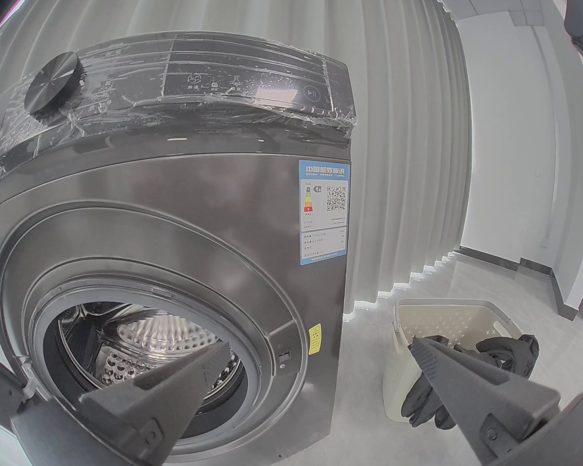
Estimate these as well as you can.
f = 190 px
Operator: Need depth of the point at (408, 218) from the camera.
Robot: 108.2 centimetres
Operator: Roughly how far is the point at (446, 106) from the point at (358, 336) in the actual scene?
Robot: 174.1 centimetres
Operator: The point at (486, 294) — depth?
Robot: 92.5 centimetres
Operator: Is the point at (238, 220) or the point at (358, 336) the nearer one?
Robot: the point at (238, 220)
